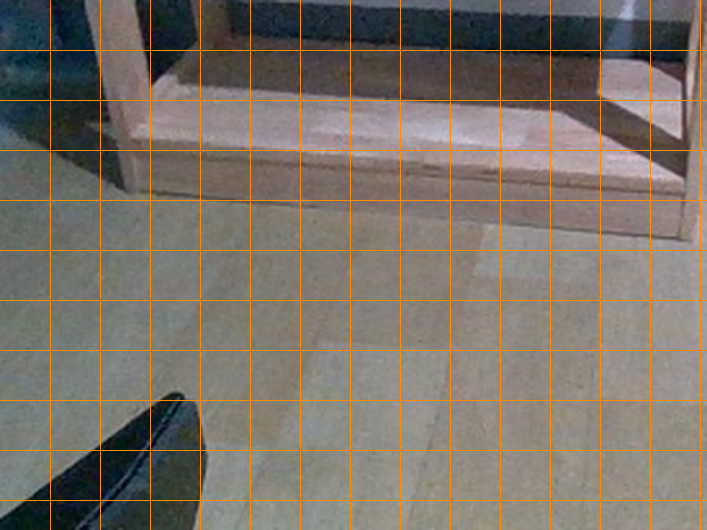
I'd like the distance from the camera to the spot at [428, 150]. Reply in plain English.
108.3 centimetres from the camera.
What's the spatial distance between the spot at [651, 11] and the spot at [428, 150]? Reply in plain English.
I get 37.2 centimetres.
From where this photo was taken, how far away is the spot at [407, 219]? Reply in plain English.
Looks like 109.5 centimetres.
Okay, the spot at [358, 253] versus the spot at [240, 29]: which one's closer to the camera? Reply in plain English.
The spot at [358, 253], it seems.
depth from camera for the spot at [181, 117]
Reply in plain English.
117.9 centimetres, roughly.
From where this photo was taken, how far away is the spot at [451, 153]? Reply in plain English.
It's about 107.5 centimetres away.
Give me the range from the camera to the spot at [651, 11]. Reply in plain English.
Its depth is about 122.1 centimetres.
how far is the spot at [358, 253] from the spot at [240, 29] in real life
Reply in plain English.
I'd say 46.1 centimetres.
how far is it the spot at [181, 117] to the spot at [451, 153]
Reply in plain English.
That's roughly 31.3 centimetres.
